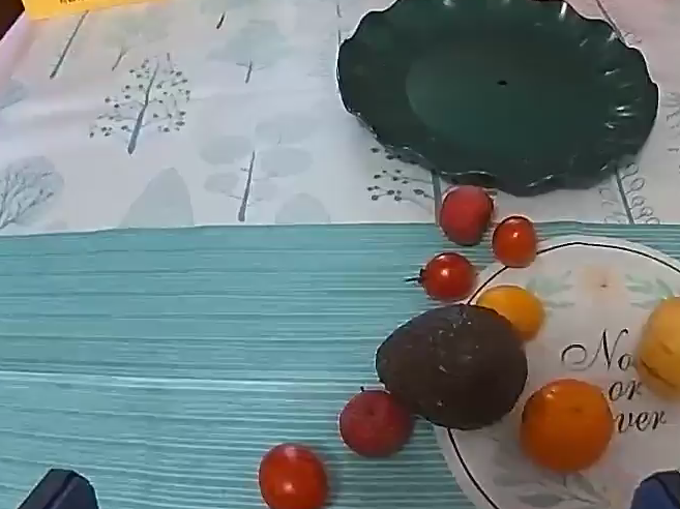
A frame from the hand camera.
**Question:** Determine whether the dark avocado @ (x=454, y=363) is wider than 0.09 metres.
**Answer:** No.

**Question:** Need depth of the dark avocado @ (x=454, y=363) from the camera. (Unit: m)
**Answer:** Around 0.285 metres.

